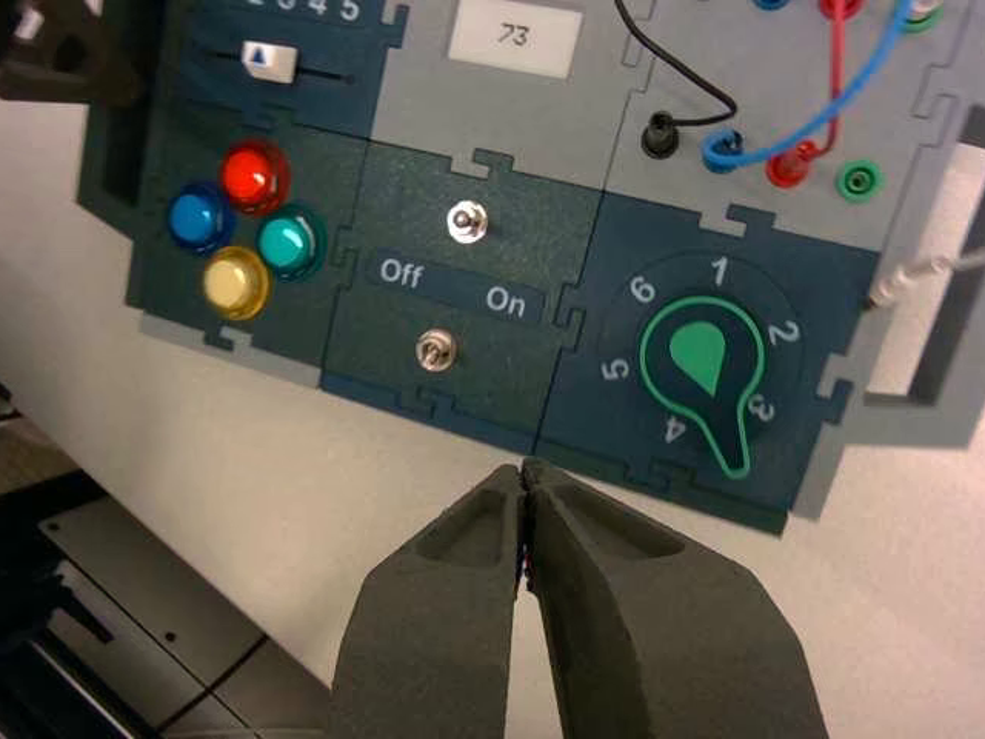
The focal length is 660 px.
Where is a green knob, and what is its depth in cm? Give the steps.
Position in the image: (705, 362)
Edge pixels: (642, 375), (755, 391)
Size in pixels = √((755 − 642)² + (391 − 375)²) = 114 px
Physical size ≈ 3.8 cm
Depth = focal length × physical size ÷ size in pixels = 660 × 3.8 ÷ 114 = 22.0 cm
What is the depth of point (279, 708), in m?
0.541
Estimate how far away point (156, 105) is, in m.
0.298
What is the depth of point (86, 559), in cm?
56.7
